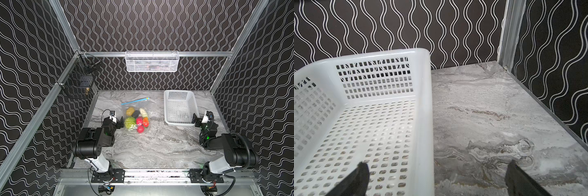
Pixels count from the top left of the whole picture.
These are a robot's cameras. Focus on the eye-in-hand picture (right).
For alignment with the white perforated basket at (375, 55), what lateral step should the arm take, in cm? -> 12.7cm left.
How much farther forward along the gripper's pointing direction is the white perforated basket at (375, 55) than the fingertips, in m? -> 0.231m.
